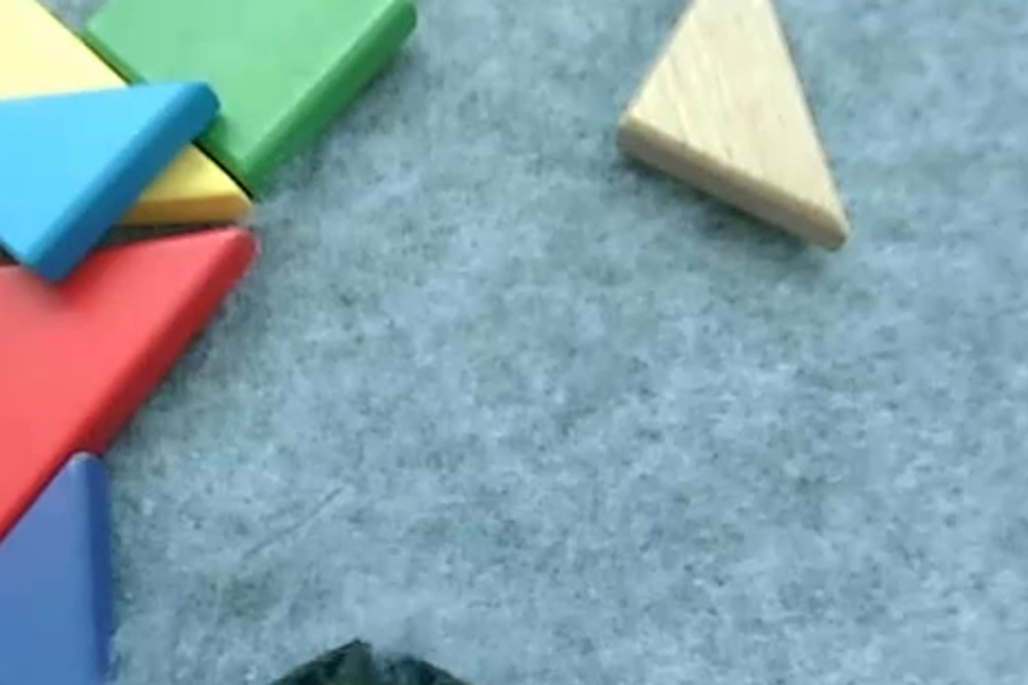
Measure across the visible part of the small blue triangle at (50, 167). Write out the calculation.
Actual span ≈ 2.4 cm
Endpoints: (43, 98), (62, 275)
Span in pixels = √((62 − 43)² + (275 − 98)²) = 178 px
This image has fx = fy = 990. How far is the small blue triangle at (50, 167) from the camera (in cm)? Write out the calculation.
Depth = focal length × actual span / span in pixels = 990 × 2.4 / 178 = 13.3 cm
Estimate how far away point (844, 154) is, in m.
0.140
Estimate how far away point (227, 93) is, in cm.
14.0
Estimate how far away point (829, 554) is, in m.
0.134
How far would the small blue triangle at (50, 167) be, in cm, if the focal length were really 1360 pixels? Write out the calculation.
Depth = focal length × actual span / span in pixels = 1360 × 2.4 / 178 = 18.3 cm
